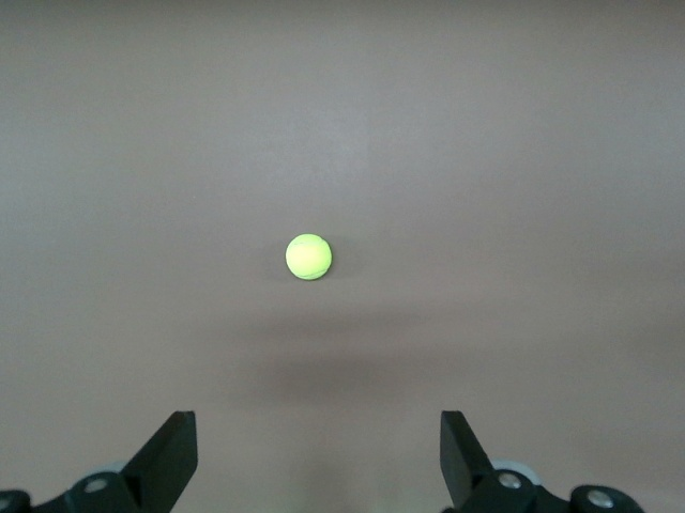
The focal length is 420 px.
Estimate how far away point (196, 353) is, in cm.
65.1
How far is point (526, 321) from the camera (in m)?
0.641
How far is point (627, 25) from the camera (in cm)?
58.3
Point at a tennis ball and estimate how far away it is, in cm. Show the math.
Position in the image: (308, 257)
Edges: (285, 257), (332, 257)
Size in pixels = 332 - 285 = 47 px
True size ≈ 6.8 cm
Depth = focal length × true size / size in pixels = 420 × 6.8 / 47 = 60.8 cm
